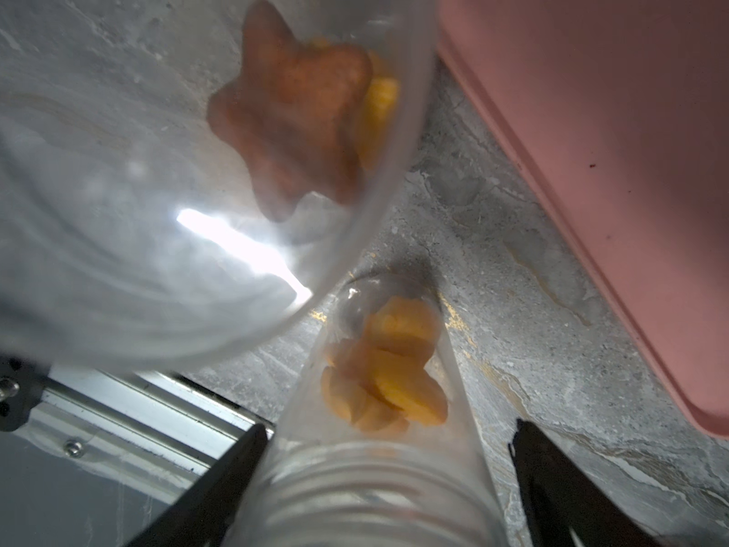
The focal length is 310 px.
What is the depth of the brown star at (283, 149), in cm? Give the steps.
Actual span ≈ 4.3 cm
Edges: (259, 206), (328, 46)
Apparent span = √((328 − 259)² + (206 − 46)²) = 174 px
Depth = focal length × actual span / apparent span = 310 × 4.3 / 174 = 7.7 cm
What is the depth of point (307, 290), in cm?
16.6
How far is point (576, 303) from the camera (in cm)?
16.4
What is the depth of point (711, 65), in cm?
13.0
